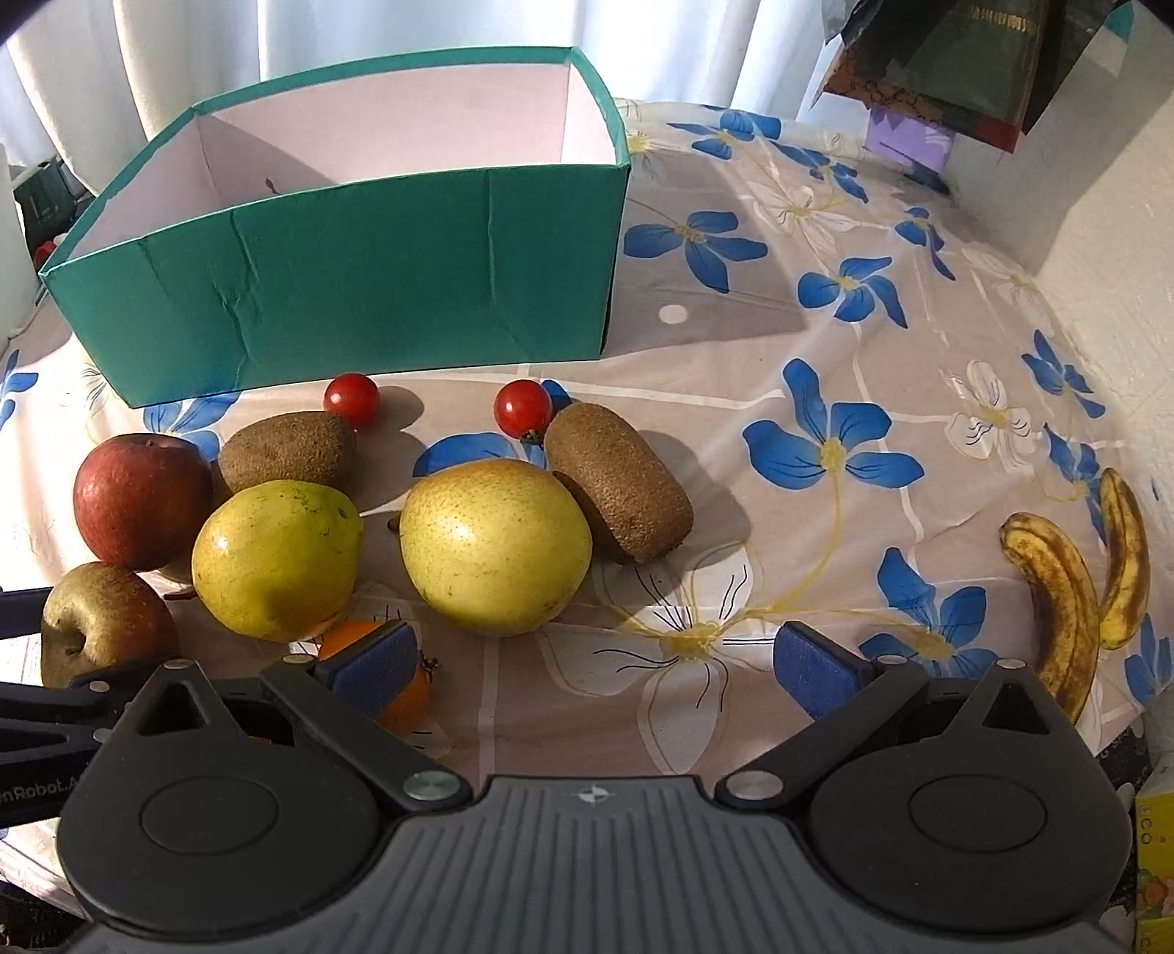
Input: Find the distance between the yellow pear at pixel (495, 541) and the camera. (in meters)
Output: ~0.164 m.
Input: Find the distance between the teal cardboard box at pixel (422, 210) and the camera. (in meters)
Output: ~0.178 m.
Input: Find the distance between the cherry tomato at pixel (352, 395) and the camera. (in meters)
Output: ~0.223 m.
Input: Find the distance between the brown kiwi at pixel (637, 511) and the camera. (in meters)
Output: ~0.190 m.
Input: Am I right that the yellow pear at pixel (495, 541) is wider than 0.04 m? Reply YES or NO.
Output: YES.
